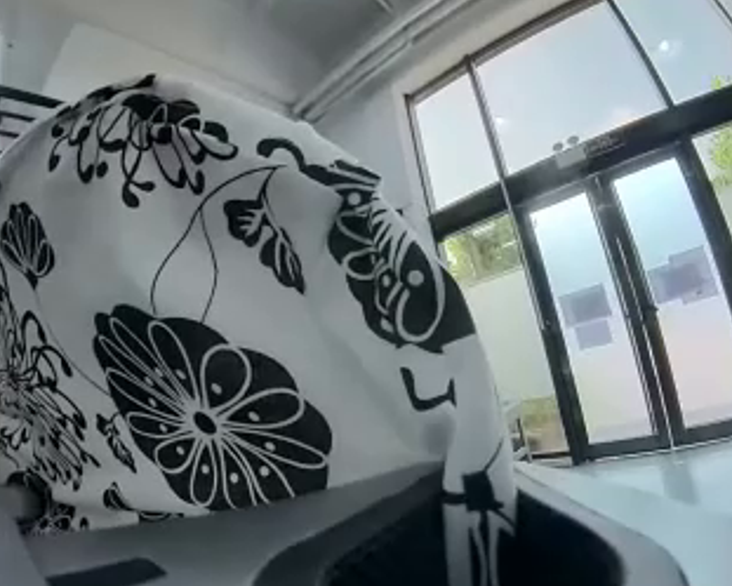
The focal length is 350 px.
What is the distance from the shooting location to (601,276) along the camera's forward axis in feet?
7.986

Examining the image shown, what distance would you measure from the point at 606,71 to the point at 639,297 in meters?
2.143

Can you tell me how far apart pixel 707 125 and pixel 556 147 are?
4.300 ft

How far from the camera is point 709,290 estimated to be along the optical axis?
179.8 centimetres

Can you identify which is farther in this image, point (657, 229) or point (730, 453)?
point (657, 229)

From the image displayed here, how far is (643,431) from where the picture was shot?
82.59 inches

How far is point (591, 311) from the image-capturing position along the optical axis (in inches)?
97.70

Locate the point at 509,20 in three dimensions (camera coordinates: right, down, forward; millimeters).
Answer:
(1298, -2902, 2985)

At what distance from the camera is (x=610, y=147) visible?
7.722 feet

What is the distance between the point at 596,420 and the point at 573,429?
0.711ft

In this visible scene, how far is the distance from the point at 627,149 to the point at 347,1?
12.983 feet

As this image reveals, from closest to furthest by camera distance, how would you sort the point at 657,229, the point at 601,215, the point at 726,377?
the point at 726,377
the point at 657,229
the point at 601,215

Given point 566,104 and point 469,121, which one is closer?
point 566,104

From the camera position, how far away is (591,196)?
2.506m

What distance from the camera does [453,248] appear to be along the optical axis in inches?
139.91

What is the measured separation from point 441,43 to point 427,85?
57.3cm

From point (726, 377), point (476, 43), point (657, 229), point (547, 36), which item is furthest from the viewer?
point (476, 43)

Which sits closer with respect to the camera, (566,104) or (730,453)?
(730,453)

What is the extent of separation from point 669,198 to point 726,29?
1770mm

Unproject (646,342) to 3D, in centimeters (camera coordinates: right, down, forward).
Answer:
(208.5, 40.0, 213.6)

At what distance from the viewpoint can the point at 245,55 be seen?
162.90 inches

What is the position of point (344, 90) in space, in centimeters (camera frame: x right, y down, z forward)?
(-37.1, -246.7, 419.4)

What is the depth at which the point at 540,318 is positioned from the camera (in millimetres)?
2780
